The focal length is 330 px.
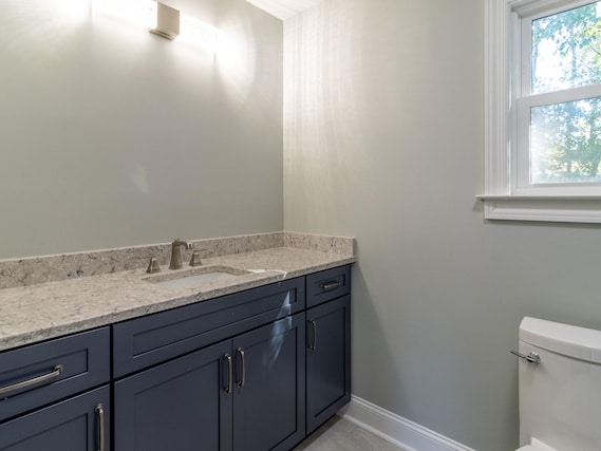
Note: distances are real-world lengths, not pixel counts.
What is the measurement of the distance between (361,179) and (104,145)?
1307 millimetres

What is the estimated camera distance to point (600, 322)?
1.21 metres

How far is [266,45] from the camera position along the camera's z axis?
2174mm

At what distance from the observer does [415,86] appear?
167 centimetres

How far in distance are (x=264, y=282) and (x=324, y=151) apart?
1019 millimetres

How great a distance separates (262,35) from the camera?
84.3 inches

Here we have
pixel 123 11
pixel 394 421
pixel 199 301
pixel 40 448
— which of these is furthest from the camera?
pixel 394 421

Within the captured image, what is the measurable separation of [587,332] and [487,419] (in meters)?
0.62

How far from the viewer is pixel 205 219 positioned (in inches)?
73.6

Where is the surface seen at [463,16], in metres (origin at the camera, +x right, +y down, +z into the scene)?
(0.75, -0.97, 1.50)

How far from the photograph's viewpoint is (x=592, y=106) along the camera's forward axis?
1.27 m

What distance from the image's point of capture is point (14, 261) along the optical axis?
1242 mm

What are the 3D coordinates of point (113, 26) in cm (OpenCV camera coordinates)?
(-84, -89, 147)

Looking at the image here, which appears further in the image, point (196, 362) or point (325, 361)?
point (325, 361)

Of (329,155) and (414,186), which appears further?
(329,155)

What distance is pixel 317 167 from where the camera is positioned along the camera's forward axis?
2.11m

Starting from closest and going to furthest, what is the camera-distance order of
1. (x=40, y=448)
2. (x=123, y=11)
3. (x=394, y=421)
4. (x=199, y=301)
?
1. (x=40, y=448)
2. (x=199, y=301)
3. (x=123, y=11)
4. (x=394, y=421)

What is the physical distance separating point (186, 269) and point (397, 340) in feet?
3.86

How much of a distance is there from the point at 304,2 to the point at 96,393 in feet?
7.48

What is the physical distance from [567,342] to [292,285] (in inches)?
41.3

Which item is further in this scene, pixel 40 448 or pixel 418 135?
pixel 418 135

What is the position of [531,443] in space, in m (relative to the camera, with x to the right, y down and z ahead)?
(0.82, 0.77, 1.15)

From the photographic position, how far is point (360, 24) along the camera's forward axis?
1857 mm
